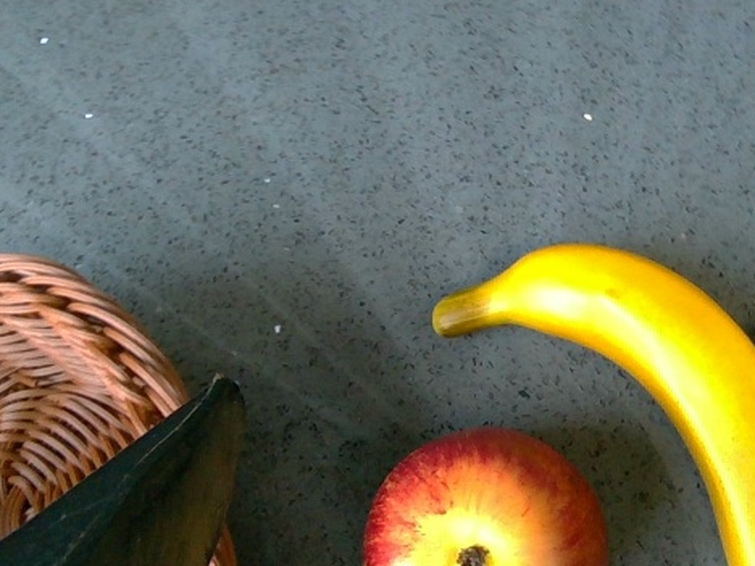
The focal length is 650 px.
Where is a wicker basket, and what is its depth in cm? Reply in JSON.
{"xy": [44, 378], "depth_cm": 26.3}
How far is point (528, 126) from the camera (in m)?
0.302
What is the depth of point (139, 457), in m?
0.079
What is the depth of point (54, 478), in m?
0.243
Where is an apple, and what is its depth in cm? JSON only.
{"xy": [484, 531], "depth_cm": 17.2}
